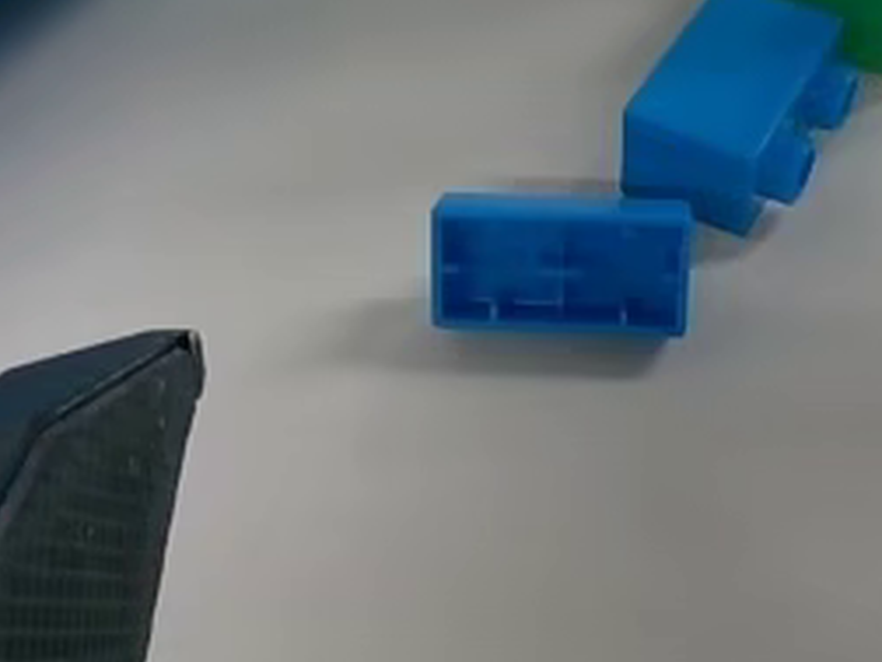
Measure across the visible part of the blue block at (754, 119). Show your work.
True size ≈ 2.4 cm
Edges: (660, 64), (814, 155)
Size in pixels = sqrt((814 - 660)^2 + (155 - 64)^2) = 179 px
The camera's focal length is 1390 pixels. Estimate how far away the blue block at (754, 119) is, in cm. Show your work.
Distance = focal length * true size / size in pixels = 1390 * 2.4 / 179 = 18.6 cm
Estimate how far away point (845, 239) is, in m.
0.18
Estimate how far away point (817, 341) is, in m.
0.17
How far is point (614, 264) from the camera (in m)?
0.17
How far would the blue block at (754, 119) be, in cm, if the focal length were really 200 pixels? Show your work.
Distance = focal length * true size / size in pixels = 200 * 2.4 / 179 = 2.7 cm
